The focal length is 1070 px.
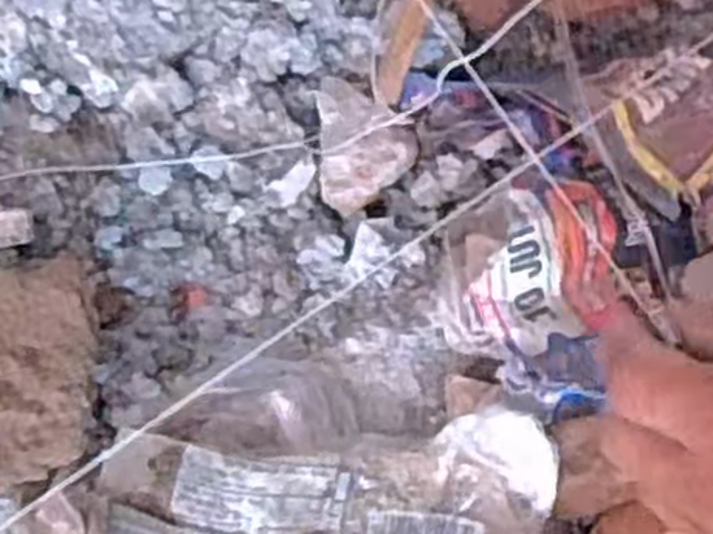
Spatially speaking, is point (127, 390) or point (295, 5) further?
point (295, 5)

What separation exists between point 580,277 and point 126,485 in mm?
171

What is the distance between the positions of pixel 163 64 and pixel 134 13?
23 millimetres

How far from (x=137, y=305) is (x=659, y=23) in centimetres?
24.7

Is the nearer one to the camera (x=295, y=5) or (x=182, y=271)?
(x=182, y=271)

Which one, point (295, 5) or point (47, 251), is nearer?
point (47, 251)

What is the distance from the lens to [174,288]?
391 mm

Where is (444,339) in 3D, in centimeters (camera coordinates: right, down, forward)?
(3.1, 2.6, 38.2)

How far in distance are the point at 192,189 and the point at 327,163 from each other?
54mm

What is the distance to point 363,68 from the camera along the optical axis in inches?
17.88

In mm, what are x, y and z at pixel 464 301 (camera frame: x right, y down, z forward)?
(36, 12, 362)

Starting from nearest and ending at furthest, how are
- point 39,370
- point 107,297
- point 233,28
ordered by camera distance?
point 39,370 → point 107,297 → point 233,28

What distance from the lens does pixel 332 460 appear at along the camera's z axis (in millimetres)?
349

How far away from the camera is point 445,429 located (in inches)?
14.18

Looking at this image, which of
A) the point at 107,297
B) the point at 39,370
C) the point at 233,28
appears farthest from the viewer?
the point at 233,28

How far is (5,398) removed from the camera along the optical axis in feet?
1.094

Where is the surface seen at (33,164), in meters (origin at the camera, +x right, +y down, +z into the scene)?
(-0.121, -0.038, 0.400)

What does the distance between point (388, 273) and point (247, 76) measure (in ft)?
0.338

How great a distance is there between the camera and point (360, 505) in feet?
1.158

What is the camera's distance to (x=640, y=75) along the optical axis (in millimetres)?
393

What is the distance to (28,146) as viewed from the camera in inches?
15.81

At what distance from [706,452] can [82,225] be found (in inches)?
9.51

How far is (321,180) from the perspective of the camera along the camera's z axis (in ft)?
1.375
